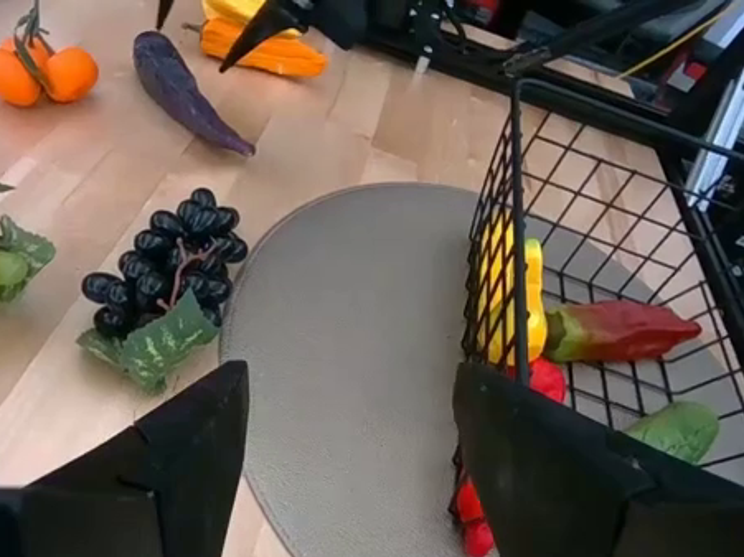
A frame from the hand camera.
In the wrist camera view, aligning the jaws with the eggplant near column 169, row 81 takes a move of 11.8 centimeters to the left and 7.7 centimeters up.
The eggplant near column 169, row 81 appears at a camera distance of 43.2 centimeters.
